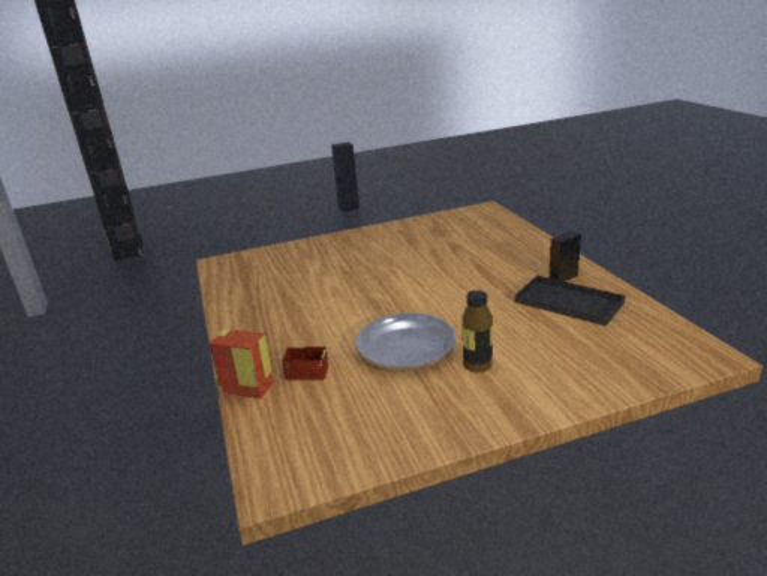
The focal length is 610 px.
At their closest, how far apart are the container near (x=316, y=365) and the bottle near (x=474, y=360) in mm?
214 millimeters.
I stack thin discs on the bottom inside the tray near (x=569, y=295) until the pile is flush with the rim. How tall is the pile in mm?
13 millimeters.
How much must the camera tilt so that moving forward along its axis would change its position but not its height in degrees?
27°.
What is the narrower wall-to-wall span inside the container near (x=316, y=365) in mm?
38 millimeters.
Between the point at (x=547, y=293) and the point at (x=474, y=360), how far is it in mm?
286 millimeters.
